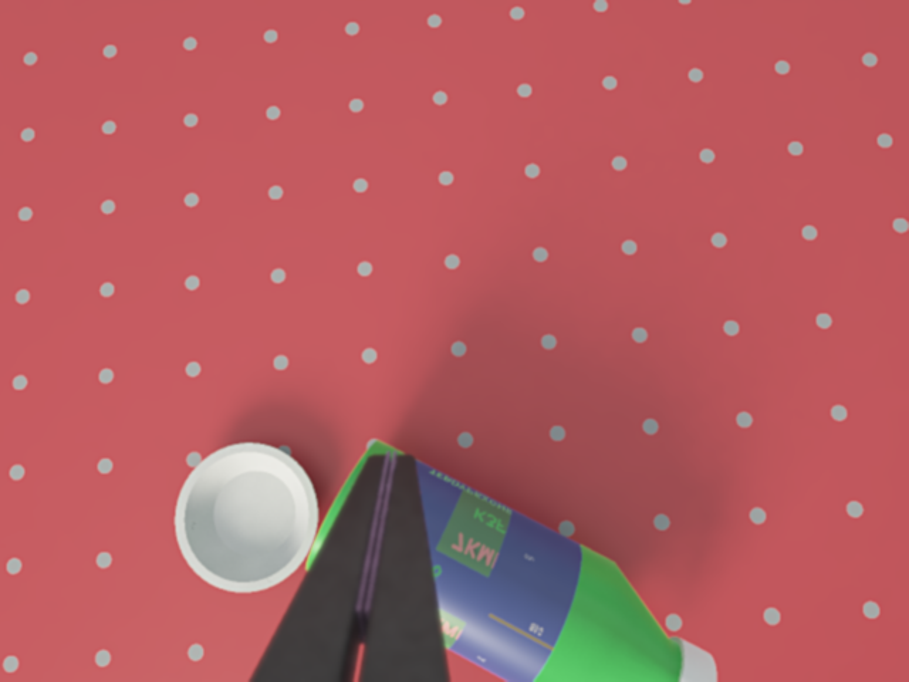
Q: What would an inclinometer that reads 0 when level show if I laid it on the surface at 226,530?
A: 1°.
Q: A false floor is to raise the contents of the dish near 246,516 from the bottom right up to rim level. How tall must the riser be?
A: 1.0cm.
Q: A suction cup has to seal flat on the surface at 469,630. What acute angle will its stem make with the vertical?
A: 26°.
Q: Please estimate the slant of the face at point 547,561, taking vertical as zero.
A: 45°.
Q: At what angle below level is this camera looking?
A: 82°.
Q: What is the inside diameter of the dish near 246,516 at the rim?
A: 5.8cm.
